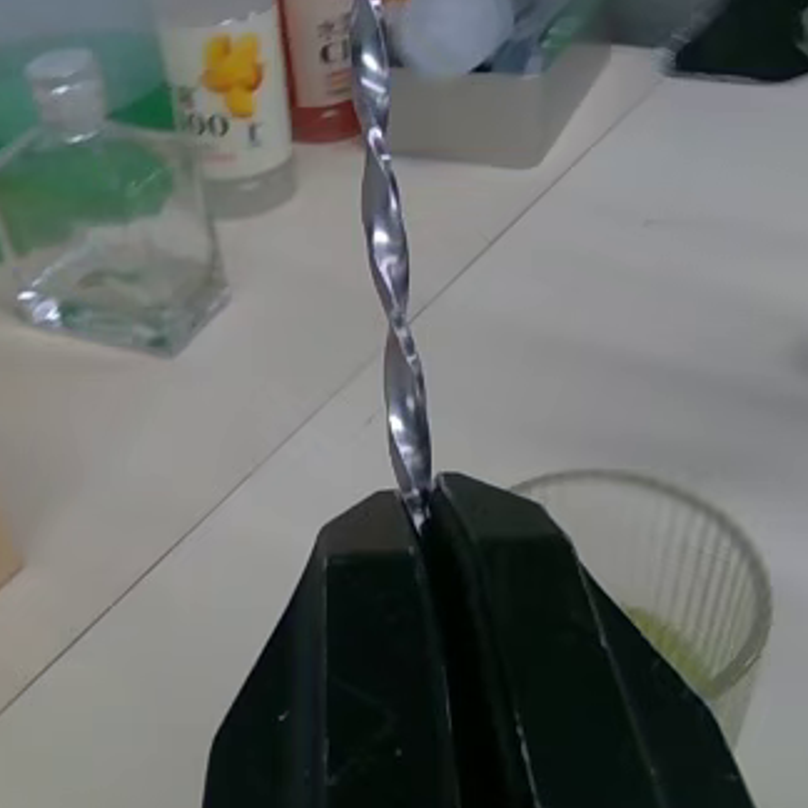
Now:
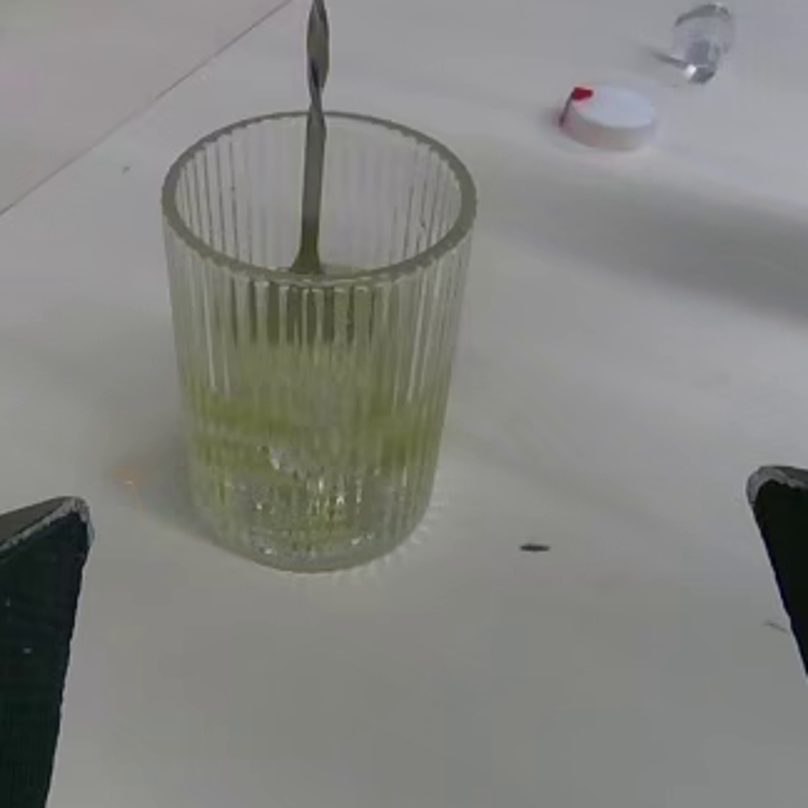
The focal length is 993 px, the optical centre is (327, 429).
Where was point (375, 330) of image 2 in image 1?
hidden
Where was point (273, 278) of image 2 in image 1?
hidden
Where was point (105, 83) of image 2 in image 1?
[348, 317]
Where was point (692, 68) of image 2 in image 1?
out of view
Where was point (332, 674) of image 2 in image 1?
out of view
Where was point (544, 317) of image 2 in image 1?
out of view
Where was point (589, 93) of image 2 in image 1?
out of view
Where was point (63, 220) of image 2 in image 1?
[315, 478]
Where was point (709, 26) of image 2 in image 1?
out of view
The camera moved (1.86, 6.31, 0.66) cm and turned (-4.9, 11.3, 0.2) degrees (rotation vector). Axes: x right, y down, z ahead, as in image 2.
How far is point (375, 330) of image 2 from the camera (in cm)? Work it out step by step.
Same point in image 1: hidden, so can't triangulate
Estimated depth ≈ 20.2 cm
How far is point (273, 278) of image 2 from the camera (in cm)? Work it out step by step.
Same point in image 1: hidden, so can't triangulate
Estimated depth ≈ 19.3 cm
